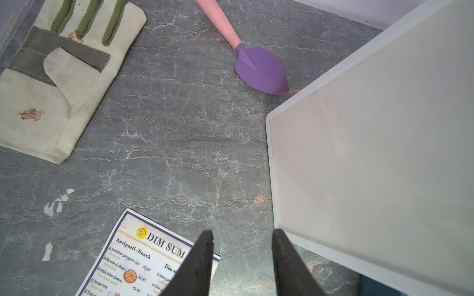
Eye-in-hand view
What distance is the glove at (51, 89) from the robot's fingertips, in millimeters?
Roughly 326 millimeters.
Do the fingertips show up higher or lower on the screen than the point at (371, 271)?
Higher.
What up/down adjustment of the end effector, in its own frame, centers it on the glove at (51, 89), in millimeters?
48 millimeters up.
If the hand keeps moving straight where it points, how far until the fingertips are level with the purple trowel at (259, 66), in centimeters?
Roughly 24.5 centimeters.
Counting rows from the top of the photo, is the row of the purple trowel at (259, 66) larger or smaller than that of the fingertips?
Smaller.
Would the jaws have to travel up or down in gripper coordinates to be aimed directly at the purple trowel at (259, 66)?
Up.
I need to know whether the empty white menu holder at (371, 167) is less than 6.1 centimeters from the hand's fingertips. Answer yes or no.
No.
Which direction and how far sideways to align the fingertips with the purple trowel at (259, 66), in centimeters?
3.4 centimeters to the right.
